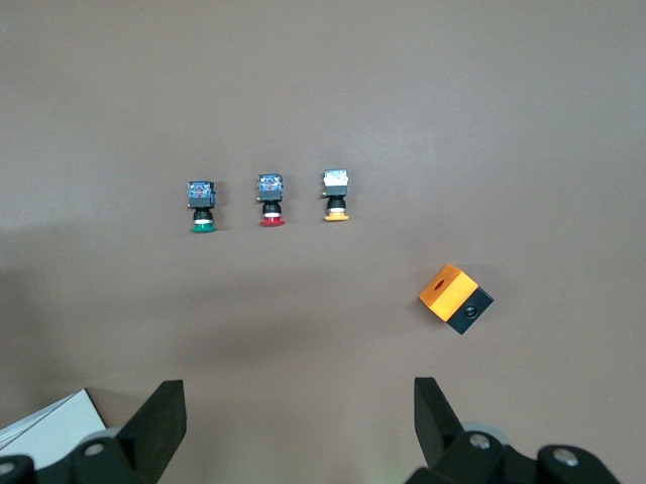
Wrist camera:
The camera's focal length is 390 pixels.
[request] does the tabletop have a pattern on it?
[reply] no, it's a plain greyish surface with just some soft shadows and shine.
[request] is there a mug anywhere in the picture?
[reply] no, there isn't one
[request] Estimate depth: the yellow button at (x=336, y=194). Roughly is fine.
[reply] In this image, the depth of the yellow button at (x=336, y=194) is roughly 0.60 m.
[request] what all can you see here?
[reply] there are three small button-like parts in a row, an orange and black block, a white thing in the bottom left corner, and two black gripper fingers.
